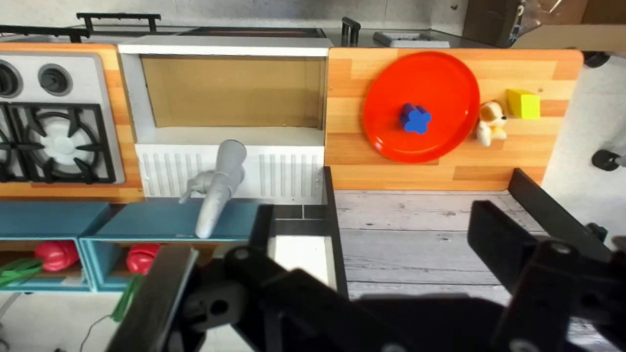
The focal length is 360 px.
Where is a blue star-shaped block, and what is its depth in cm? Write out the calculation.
Position in the image: (415, 120)
Endpoints: (400, 115), (429, 122)
Size in pixels = sqrt((429 - 400)^2 + (122 - 115)^2) = 30 px
Actual size ≈ 4.6 cm
Depth = focal length * actual size / size in pixels = 360 * 4.6 / 30 = 55.2 cm
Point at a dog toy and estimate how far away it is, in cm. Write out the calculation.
Position in the image: (490, 122)
Endpoints: (490, 101), (491, 141)
Size in pixels = sqrt((491 - 490)^2 + (141 - 101)^2) = 40 px
Actual size ≈ 6.7 cm
Depth = focal length * actual size / size in pixels = 360 * 6.7 / 40 = 60.3 cm
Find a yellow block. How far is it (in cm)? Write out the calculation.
Position in the image: (523, 103)
Endpoints: (522, 89), (522, 119)
Size in pixels = 119 - 89 = 30 px
Actual size ≈ 4.6 cm
Depth = focal length * actual size / size in pixels = 360 * 4.6 / 30 = 55.2 cm
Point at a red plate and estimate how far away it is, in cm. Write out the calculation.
Position in the image: (440, 88)
Endpoints: (373, 147), (468, 68)
Size in pixels = sqrt((468 - 373)^2 + (147 - 68)^2) = 124 px
Actual size ≈ 18.5 cm
Depth = focal length * actual size / size in pixels = 360 * 18.5 / 124 = 53.7 cm
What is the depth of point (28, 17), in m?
1.101
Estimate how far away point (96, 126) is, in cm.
60.5
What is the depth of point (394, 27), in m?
1.112
